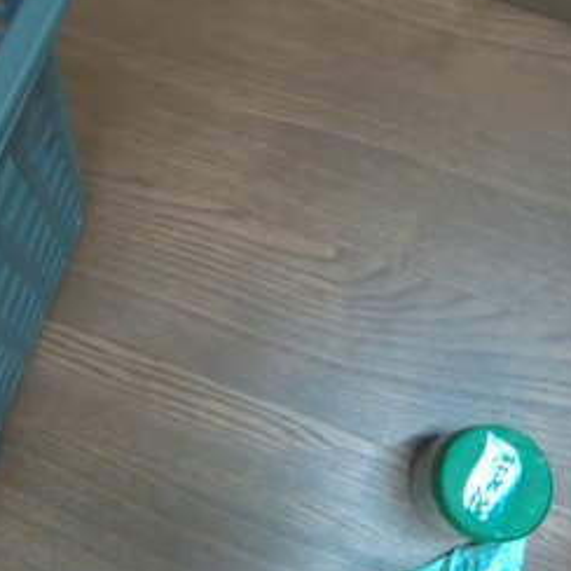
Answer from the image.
the green ribbed lid at 490,473 z distance from camera ... 17 inches
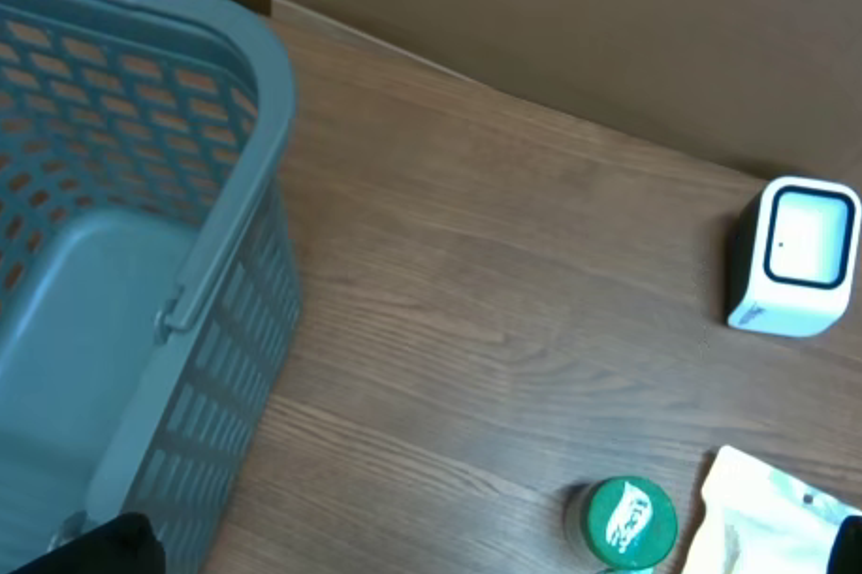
the grey basket at 85,305 z distance from camera ... 21 inches
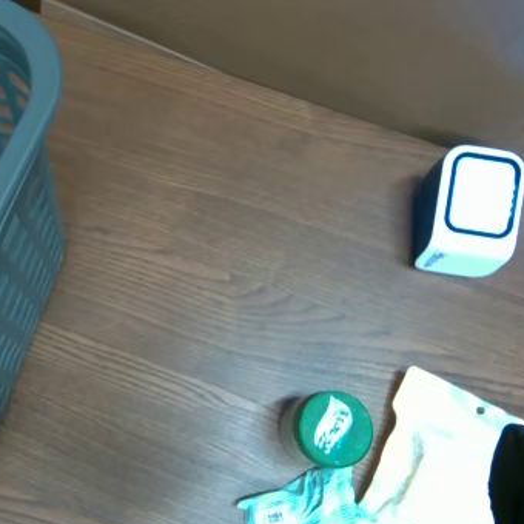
the jar at 325,424 z distance from camera ... 17 inches
